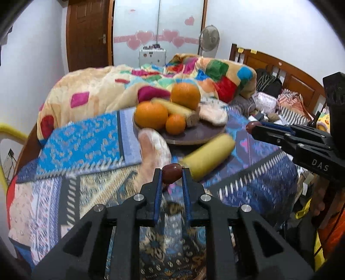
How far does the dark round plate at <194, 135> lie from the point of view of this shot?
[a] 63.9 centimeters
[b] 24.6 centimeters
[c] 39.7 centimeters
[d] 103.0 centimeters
[b] 24.6 centimeters
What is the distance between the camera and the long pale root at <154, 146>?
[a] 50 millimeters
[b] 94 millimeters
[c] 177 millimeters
[c] 177 millimeters
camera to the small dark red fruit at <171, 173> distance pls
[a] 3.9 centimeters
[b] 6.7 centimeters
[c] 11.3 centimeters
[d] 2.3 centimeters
[c] 11.3 centimeters
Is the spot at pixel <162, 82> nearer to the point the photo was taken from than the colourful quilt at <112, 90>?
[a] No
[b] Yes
[a] No
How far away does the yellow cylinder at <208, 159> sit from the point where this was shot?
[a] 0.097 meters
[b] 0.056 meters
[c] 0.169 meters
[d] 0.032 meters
[c] 0.169 meters
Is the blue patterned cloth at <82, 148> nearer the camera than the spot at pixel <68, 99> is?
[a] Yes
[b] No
[a] Yes
